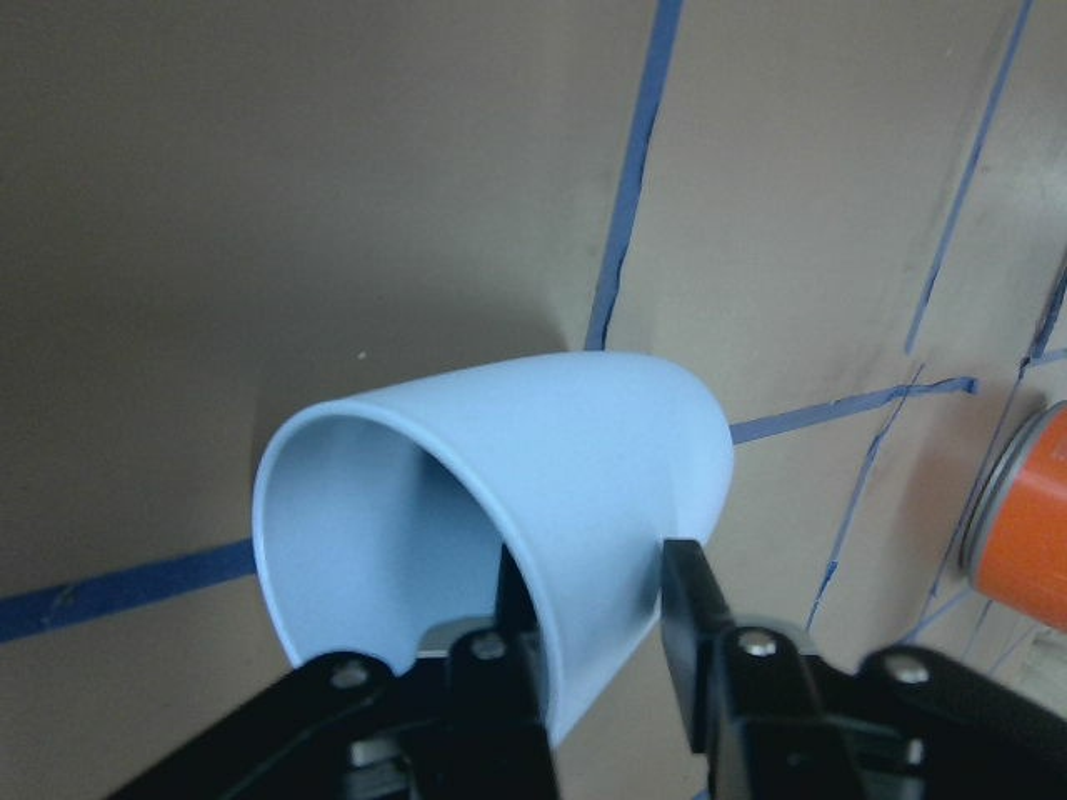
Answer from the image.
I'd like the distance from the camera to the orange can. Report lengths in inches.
22.8 in
